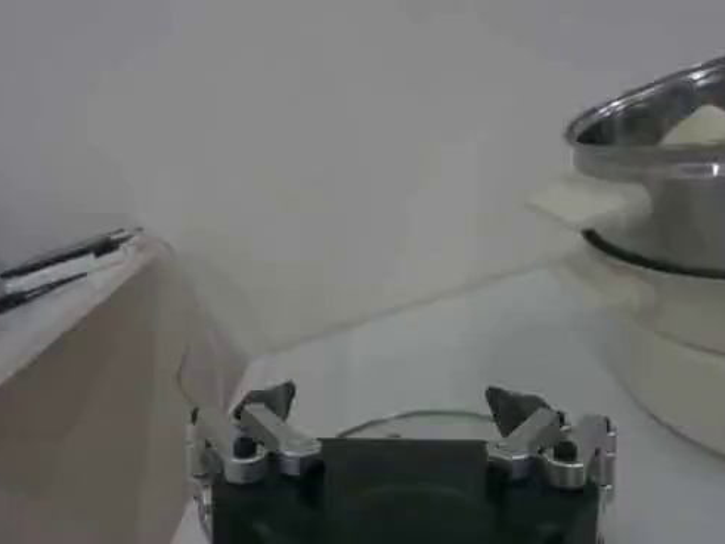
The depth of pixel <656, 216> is 272 millimeters.
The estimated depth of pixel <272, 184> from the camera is 645 millimeters.
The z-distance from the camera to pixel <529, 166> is 652 millimeters.
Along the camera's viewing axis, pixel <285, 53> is 592 millimeters out.
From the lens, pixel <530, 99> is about 624 millimeters away.
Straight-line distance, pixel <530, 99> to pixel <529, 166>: 85 millimeters.
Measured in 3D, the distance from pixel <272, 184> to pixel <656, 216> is 477 millimeters.
